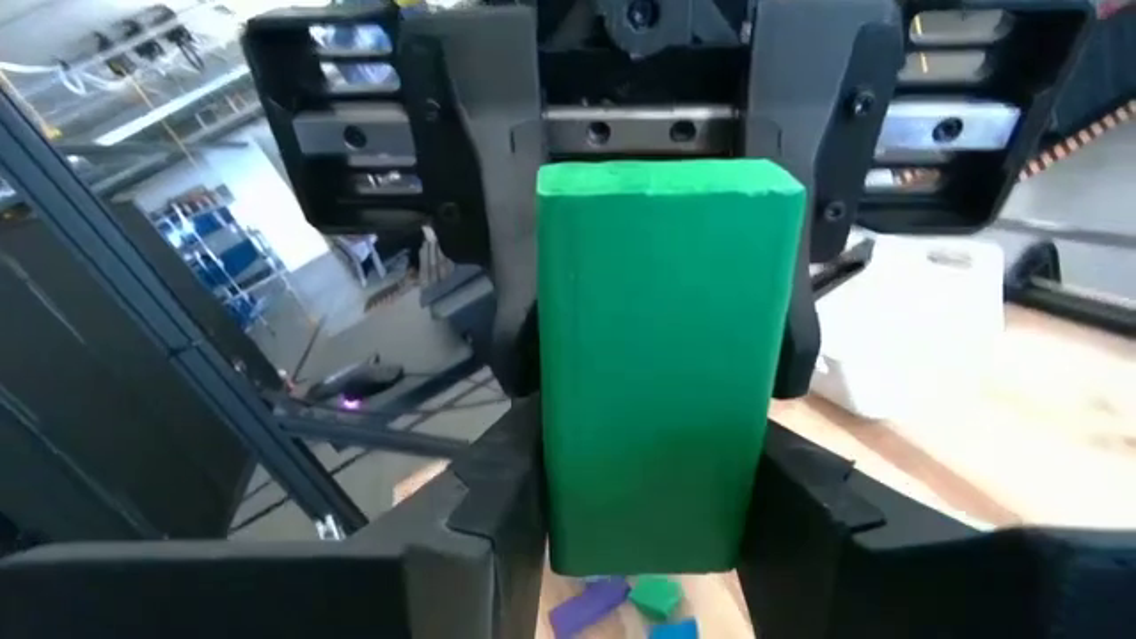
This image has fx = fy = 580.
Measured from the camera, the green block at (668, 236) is 6.6 cm away.
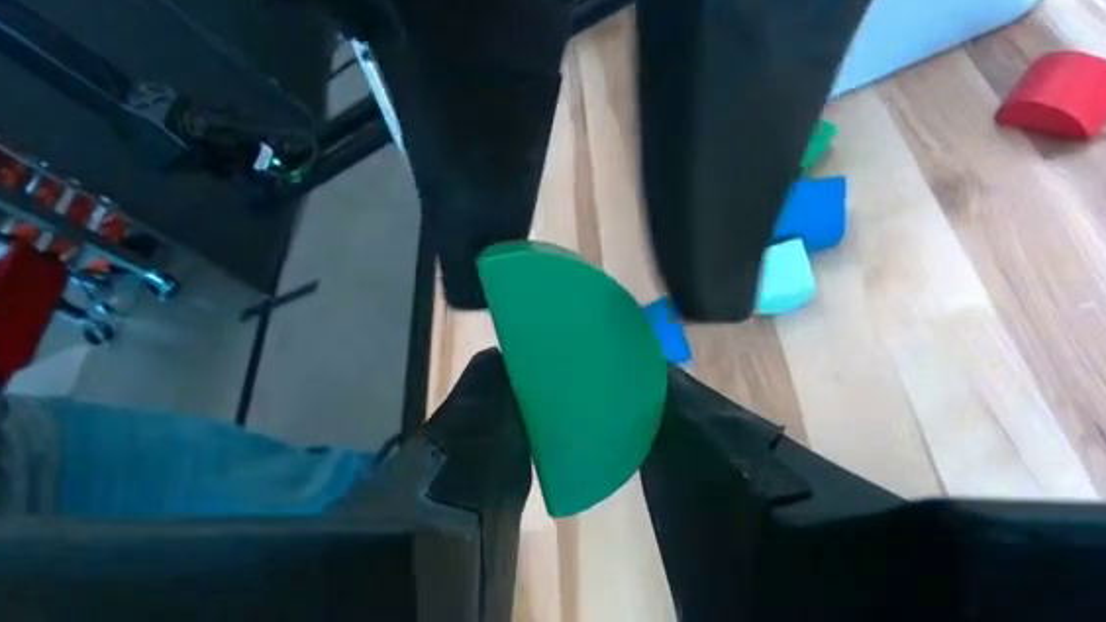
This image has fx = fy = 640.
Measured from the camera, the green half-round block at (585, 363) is 8.8 cm away.
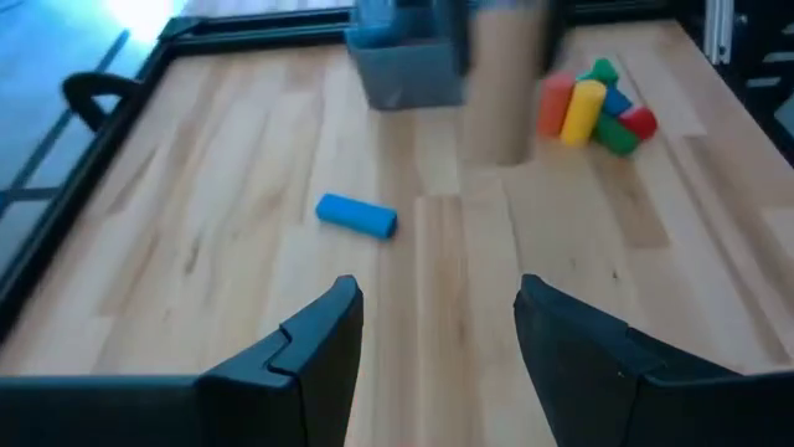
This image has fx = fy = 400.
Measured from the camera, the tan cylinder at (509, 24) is 15.1 cm away.
